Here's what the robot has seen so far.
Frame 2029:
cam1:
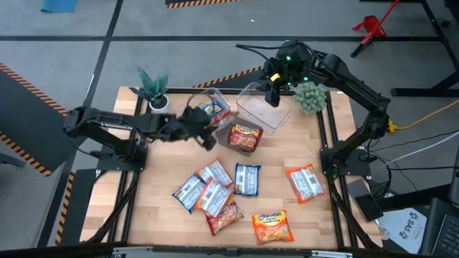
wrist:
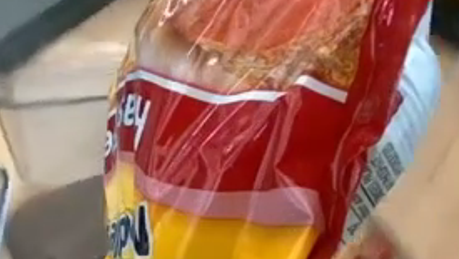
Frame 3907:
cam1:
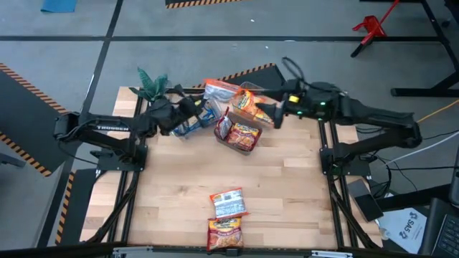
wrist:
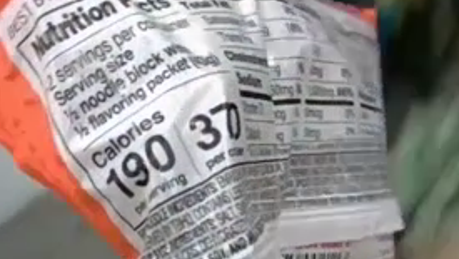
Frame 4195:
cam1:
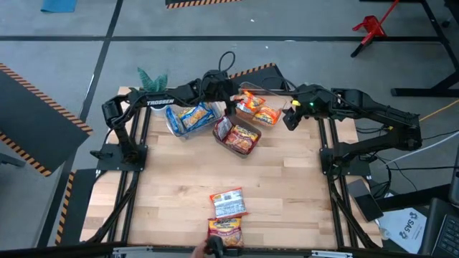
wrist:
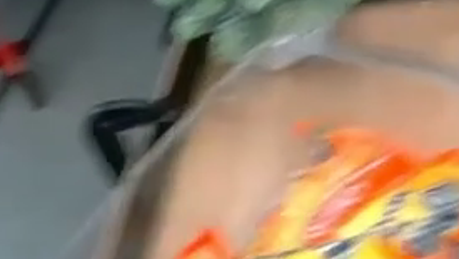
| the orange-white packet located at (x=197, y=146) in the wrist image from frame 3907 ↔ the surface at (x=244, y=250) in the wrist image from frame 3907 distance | 0.017 m |
